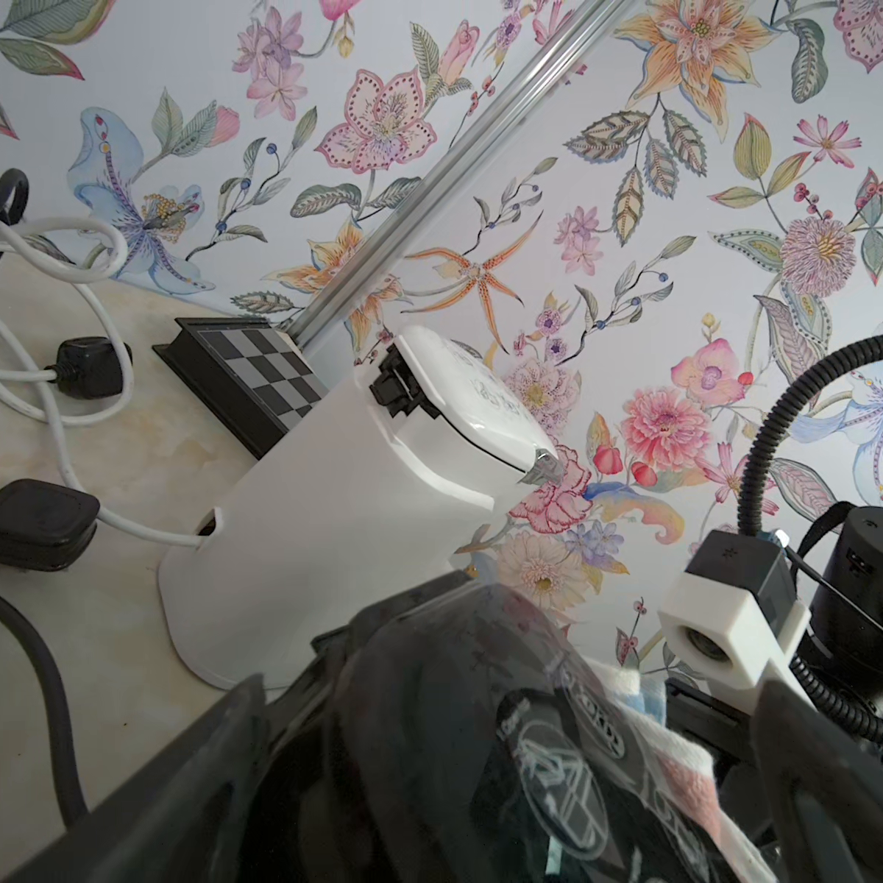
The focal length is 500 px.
Query: Suppose the black plug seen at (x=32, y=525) stays put and the gripper edges left from the camera's view. Does the gap between them shrink?
Result: yes
Query: To push the black plug off the nearer of the photo's left and right edges, which side of it do I poke, left or right?
Result: right
